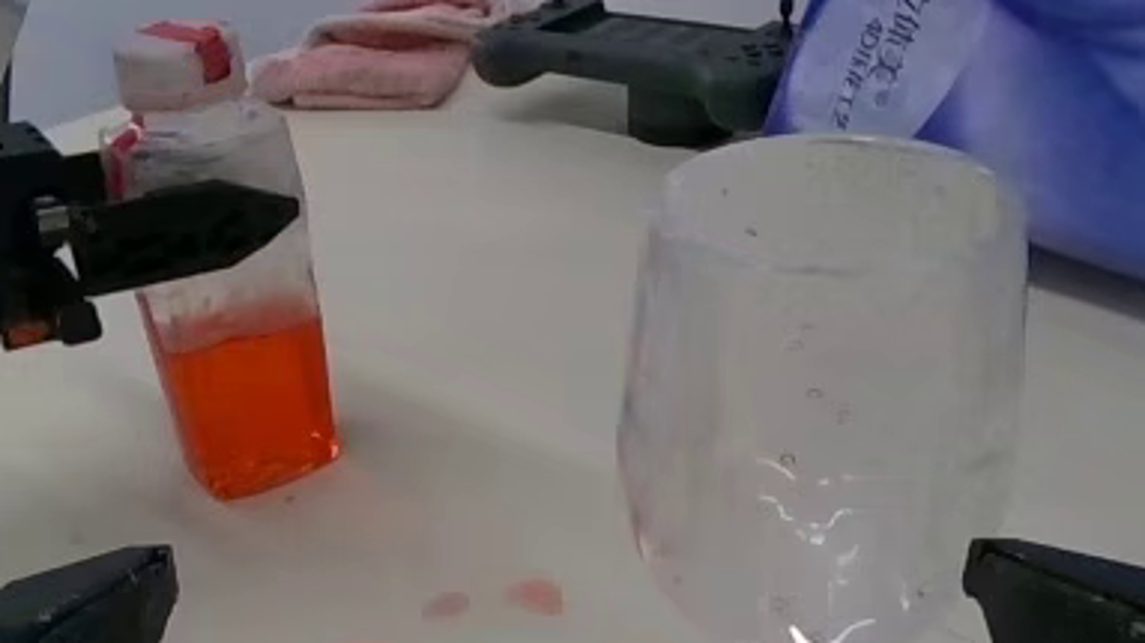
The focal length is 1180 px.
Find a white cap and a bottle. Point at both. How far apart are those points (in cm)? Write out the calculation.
White cap: at (174, 67), depth ≈ 37.9 cm
Bottle: at (240, 330), depth ≈ 41.5 cm
Difference across the image ≈ 8.2 cm
Depth difference = 41.5 - 37.9 = 3.6 cm
Straight-line distance = √(difference across the image² + depth difference²) = √(8.2² + 3.6²) = 9.0 cm
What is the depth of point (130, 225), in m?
0.37
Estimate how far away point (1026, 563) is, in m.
0.10
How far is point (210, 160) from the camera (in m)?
0.38
